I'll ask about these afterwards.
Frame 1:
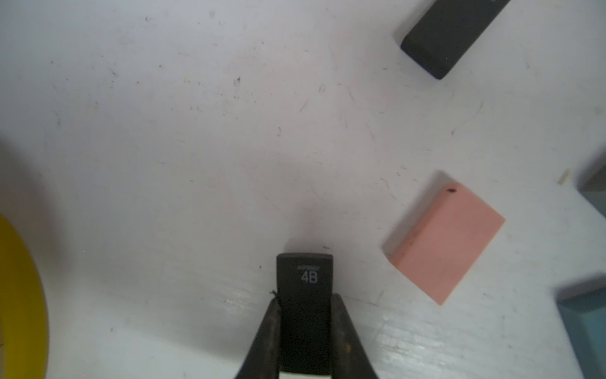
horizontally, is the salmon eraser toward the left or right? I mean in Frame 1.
right
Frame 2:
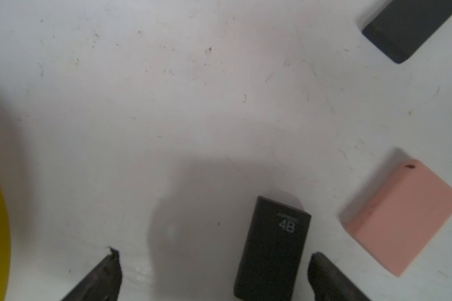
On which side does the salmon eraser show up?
right
